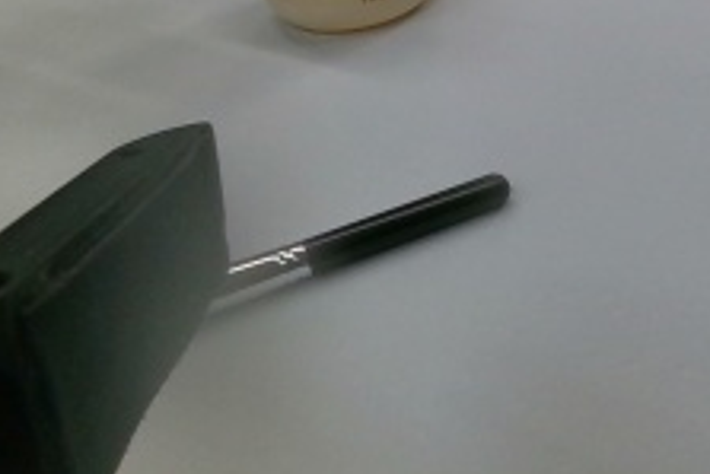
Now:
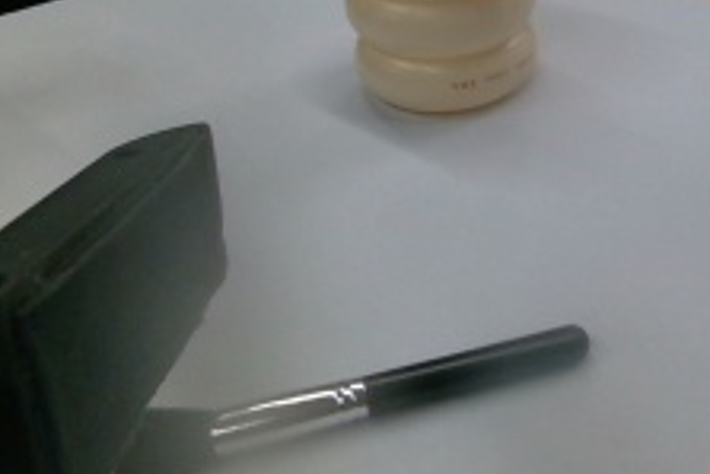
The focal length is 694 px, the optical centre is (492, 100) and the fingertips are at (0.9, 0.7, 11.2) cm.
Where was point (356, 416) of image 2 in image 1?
[300, 276]
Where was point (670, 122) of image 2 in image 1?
[573, 12]
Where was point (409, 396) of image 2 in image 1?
[345, 252]
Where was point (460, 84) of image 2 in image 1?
out of view
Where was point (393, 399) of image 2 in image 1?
[331, 256]
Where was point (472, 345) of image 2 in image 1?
[400, 202]
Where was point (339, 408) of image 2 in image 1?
[283, 269]
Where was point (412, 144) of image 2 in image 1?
[326, 59]
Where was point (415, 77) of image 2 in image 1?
out of view
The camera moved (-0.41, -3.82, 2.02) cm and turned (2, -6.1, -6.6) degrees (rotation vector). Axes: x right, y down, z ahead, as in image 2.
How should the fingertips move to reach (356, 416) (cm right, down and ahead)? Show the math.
In image 1: (300, 276)
Lens distortion: small
Without the rotation = (300, 276) rotated by (-2, 6.1, 6.6) degrees = (356, 279)
Shift in y = 279 - 416 = -137 px
Pixels from centre = 279 - 100 = 179 px
Depth = (focal length * move down - pixels from centre * move ahead) / shift = (694 * (-3.82) - 179 * 2.02) / (-137) = (-2651.08 - 361.58) / (-137) = -3012.66 / (-137) = 22.0 cm
Right of the camera = (x - centre x) * depth / focal length = (356 - 492) * 22.0 / 694 = -4.3 cm
Down from the camera = (y - centre y) * depth / focal length = (416 - 100) * 22.0 / 694 = 10.0 cm
From the fingertips = (right, down, depth) - fingertips = (-4.3, 10.0, 22.0) - (0.9, 0.7, 11.2) = (-5.2, 9.3, 10.8) cm
Is that point where the fingertips would close? no
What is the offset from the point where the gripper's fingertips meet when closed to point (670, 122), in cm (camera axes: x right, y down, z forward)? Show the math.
In image 1: (573, 12)
Lens distortion: small
Without the rotation = (573, 12) rotated by (-2, 6.1, 6.6) degrees = (657, 49)
Shift in y = 49 - 122 = -73 px
Pixels from centre = 49 - 100 = -51 px
Depth = (focal length * move down - pixels from centre * move ahead) / shift = (694 * (-3.82) - (-51) * 2.02) / (-73) = (-2651.08 - (-103.02)) / (-73) = -2548.06 / (-73) = 34.9 cm
Right of the camera = (x - centre x) * depth / focal length = (670 - 492) * 34.9 / 694 = 9.0 cm
Down from the camera = (y - centre y) * depth / focal length = (122 - 100) * 34.9 / 694 = 1.1 cm
From the fingertips = (right, down, depth) - fingertips = (9.0, 1.1, 34.9) - (0.9, 0.7, 11.2) = (8.1, 0.4, 23.7) cm
Is that point where the fingertips would close? no
